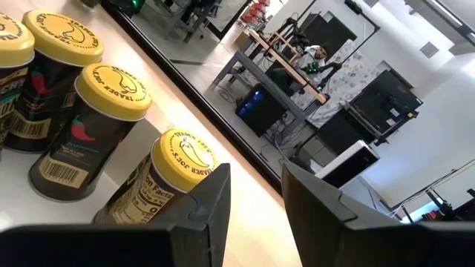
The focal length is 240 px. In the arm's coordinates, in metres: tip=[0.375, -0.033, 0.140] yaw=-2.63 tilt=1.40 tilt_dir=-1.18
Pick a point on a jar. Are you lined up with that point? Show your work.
Jar: pixel (113, 103)
Spot straight below the gripper: below the image
Gap right in the image ≈ -0.077 m
Gap up in the image ≈ 0.058 m
Image right, in the arm's axes = (cos(yaw), sin(yaw)) = (cos(-2.63), sin(-2.63)) = (-0.872, -0.490)
Image up, in the arm's axes = (-sin(yaw), cos(yaw)) = (0.490, -0.872)
Move = gap right × image right + gap up × image up = -0.077 × (-0.872, -0.490) + 0.058 × (0.490, -0.872) = (0.096, -0.013) m
Target = tip + move = (0.375, -0.033) + (0.096, -0.013) = (0.471, -0.046) m
Distance to move = √(0.096² + (-0.013)²) = 0.097 m
Lined up (within 0.02 m)? 0.097 ≥ 0.02, so no
